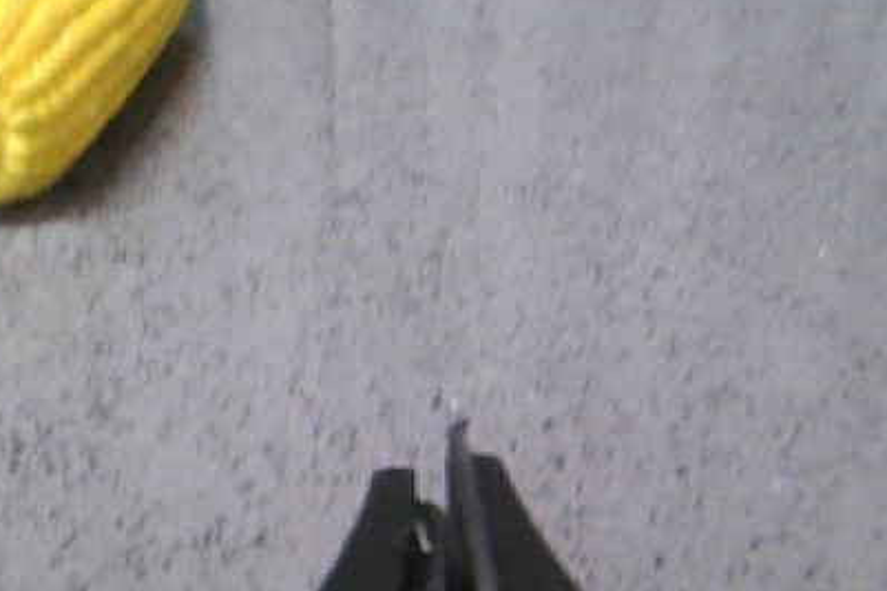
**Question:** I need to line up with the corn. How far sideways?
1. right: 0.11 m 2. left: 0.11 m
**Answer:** 2

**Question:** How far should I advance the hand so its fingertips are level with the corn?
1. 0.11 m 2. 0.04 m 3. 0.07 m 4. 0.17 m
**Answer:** 4

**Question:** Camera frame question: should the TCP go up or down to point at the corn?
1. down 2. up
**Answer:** 2

